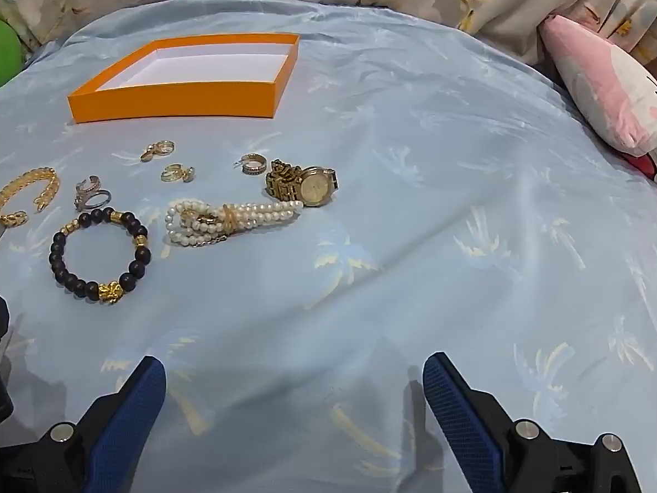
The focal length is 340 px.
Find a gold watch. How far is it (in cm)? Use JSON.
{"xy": [313, 184], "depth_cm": 18.4}
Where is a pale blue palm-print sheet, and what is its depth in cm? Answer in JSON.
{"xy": [298, 481], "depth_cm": 9.9}
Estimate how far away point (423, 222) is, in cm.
18.4
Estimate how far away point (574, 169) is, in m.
0.273
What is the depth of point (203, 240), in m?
0.167
